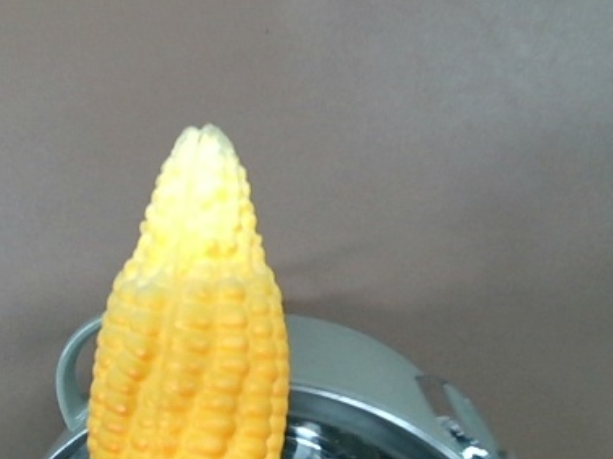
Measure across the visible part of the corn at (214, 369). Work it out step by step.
Actual size ≈ 3.9 cm
Opposite edges: (93, 369), (288, 369)
Size in pixels = 288 − 93 = 195 px
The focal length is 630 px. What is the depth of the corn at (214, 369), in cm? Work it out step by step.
Depth = focal length × actual size / size in pixels = 630 × 3.9 / 195 = 12.6 cm
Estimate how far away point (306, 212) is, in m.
0.361
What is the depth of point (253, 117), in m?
0.360
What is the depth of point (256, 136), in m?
0.360
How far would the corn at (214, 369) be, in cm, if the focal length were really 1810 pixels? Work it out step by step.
Depth = focal length × actual size / size in pixels = 1810 × 3.9 / 195 = 36.2 cm
